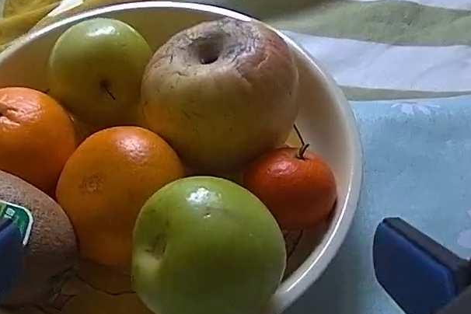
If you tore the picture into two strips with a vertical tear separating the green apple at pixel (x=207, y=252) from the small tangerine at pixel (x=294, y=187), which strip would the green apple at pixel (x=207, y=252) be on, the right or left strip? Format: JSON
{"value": "left"}
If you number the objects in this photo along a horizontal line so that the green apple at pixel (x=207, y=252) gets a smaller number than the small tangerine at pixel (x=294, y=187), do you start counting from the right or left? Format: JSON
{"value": "left"}
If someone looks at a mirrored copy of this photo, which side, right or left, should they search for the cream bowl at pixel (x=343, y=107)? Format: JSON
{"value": "left"}
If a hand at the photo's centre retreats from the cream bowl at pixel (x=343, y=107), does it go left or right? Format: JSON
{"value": "left"}
